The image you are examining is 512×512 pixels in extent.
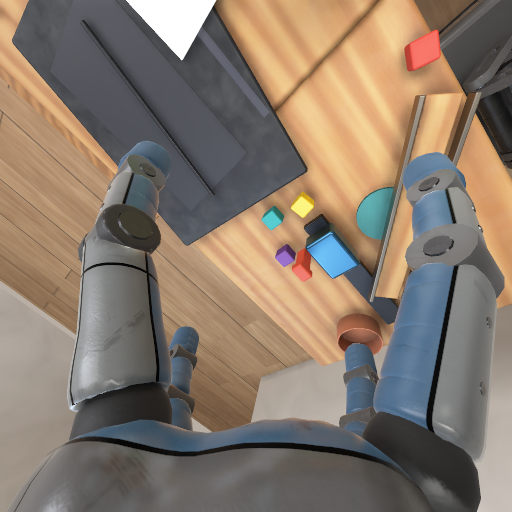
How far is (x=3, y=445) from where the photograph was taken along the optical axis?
1.93 metres

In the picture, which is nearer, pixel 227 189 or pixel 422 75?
pixel 422 75

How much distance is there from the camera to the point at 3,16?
1.573 feet

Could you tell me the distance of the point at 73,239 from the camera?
1.82m

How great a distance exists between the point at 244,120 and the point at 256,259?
315 mm

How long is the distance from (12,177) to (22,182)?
0.231ft

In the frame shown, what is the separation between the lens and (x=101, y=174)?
1.48 meters

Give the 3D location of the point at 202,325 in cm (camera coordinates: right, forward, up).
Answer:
(-42.6, 200.6, -55.3)

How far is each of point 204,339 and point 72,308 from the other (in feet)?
4.21

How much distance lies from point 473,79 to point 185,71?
65.7 cm

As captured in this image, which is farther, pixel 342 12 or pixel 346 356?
pixel 342 12

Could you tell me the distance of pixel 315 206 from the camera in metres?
0.54

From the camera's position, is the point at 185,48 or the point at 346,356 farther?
the point at 185,48

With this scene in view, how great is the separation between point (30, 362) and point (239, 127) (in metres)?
2.95

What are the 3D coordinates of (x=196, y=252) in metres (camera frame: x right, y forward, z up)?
(-0.384, 1.628, 0.023)

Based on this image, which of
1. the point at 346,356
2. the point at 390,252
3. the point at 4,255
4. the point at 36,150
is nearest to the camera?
the point at 346,356

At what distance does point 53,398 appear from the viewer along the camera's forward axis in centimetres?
226.1

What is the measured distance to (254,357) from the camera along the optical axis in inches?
81.53

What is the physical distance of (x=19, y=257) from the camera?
2082 mm

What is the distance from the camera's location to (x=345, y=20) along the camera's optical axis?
37.7 cm

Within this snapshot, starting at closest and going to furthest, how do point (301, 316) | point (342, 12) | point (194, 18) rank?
point (342, 12) → point (194, 18) → point (301, 316)

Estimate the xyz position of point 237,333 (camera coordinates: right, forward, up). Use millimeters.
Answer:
(-144, 1960, -603)

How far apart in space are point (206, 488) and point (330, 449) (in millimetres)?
14
